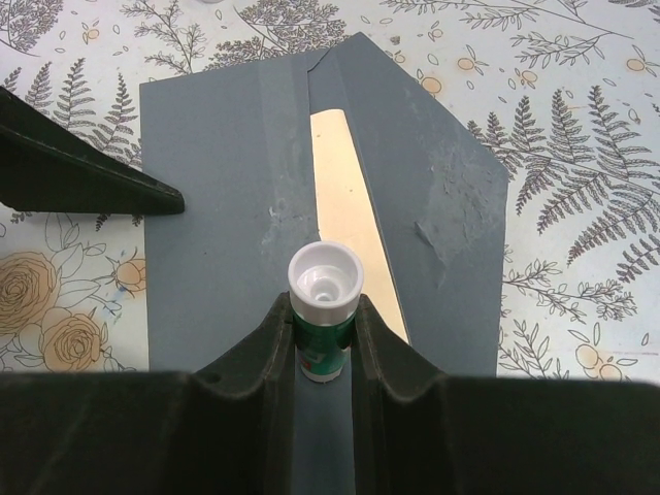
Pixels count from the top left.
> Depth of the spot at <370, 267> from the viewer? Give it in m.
Roughly 0.180 metres from the viewpoint.
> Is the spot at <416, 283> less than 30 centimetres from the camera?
yes
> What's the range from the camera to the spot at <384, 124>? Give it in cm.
I'd estimate 20.0 centimetres.
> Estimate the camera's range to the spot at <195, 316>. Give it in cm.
The depth is 17.7 centimetres.
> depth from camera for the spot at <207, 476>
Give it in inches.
Close to 1.3 inches.
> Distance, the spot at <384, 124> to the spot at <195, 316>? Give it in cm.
The distance is about 12.7 centimetres.
